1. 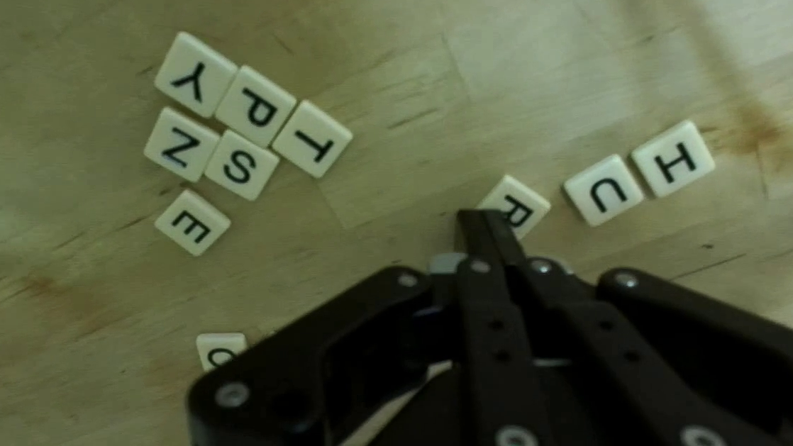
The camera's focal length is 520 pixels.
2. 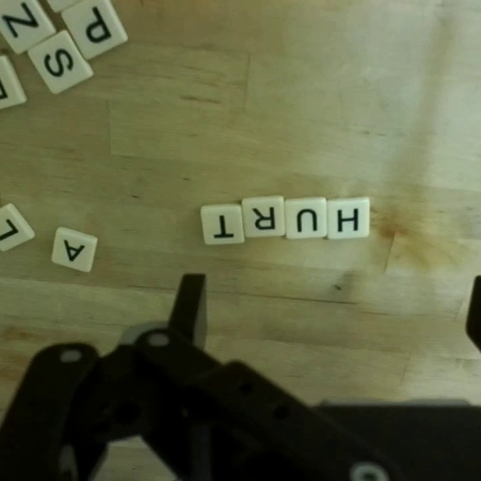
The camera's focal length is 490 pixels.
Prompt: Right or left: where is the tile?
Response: left

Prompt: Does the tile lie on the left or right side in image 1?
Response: right

